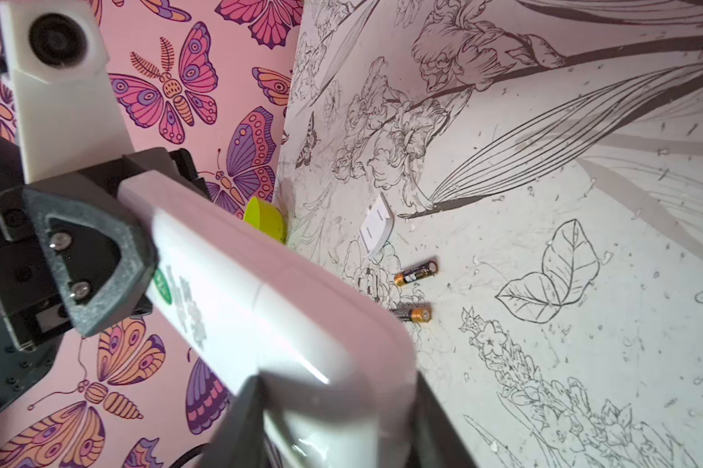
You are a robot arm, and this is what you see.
Are my fingertips within 29 cm of the batteries at pixel (414,273)? (yes/no)
Answer: yes
